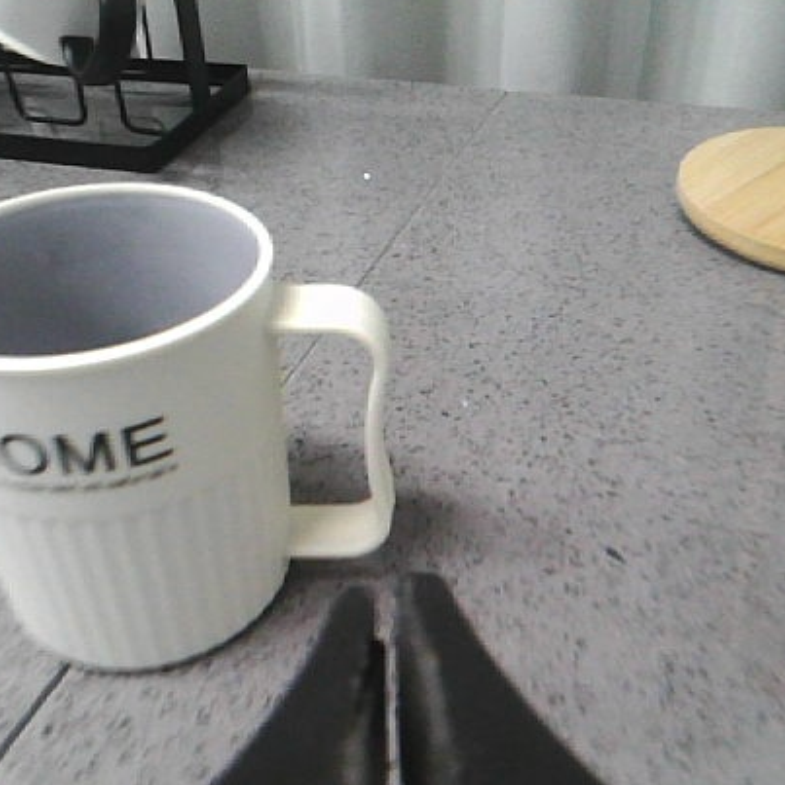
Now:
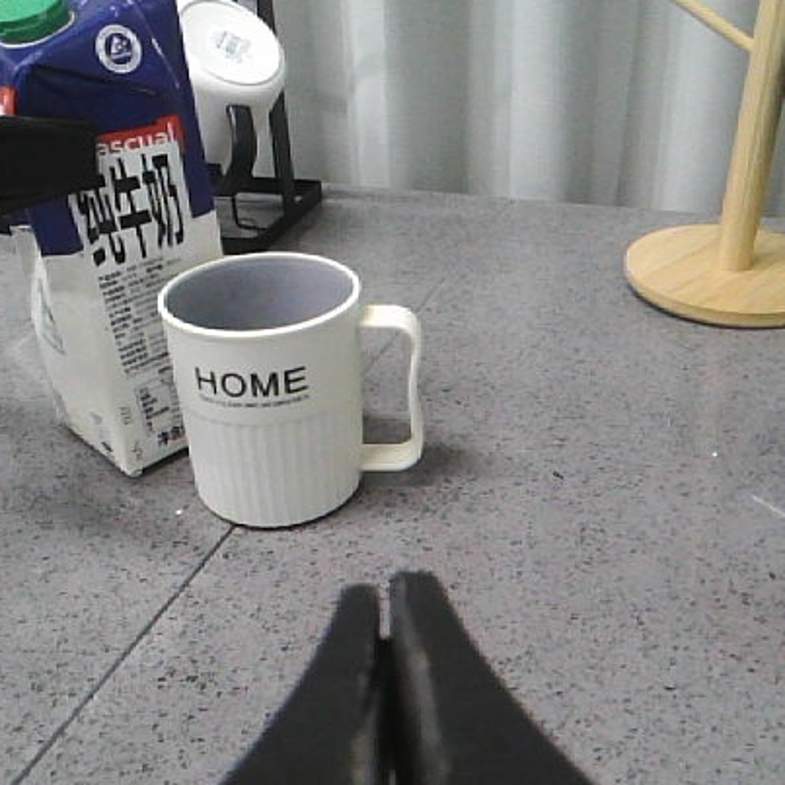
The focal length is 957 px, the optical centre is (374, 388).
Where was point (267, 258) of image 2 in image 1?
[111, 194]
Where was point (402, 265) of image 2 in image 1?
[359, 187]
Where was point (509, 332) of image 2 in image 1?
[516, 291]
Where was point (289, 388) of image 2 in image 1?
[135, 457]
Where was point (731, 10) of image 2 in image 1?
out of view
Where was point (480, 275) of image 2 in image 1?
[469, 202]
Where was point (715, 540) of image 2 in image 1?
out of view
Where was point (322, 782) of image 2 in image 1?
on the gripper
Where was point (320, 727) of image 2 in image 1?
on the gripper
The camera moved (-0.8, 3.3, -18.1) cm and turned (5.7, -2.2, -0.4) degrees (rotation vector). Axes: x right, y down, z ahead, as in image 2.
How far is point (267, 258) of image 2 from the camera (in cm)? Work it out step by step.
In image 1: (111, 194)
Lens distortion: small
Corrected for the turn = (111, 194) rotated by (-5.7, 2.2, 0.4) degrees = (155, 291)
Shift in x = 155 - 267 = -112 px
Pixels from centre = 155 - 374 = -219 px
Depth = (focal length × move right - pixels from centre × move ahead) / shift = (957 × (-0.8) - (-219) × (-18.1)) / (-112) = (-765.6 - 3963.9) / (-112) = -4729.5 / (-112) = 42.2 cm
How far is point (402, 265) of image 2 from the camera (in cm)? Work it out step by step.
In image 1: (359, 187)
Lens distortion: small
Corrected for the turn = (359, 187) rotated by (-5.7, 2.2, 0.4) degrees = (397, 285)
Shift in y = 285 - 265 = 20 px
Pixels from centre = 285 - 388 = -103 px
Depth = (focal length × move down - pixels from centre × move ahead) / shift = (957 × 3.3 - (-103) × (-18.1)) / 20 = (3158.1 - 1864.3) / 20 = 1293.8 / 20 = 64.7 cm
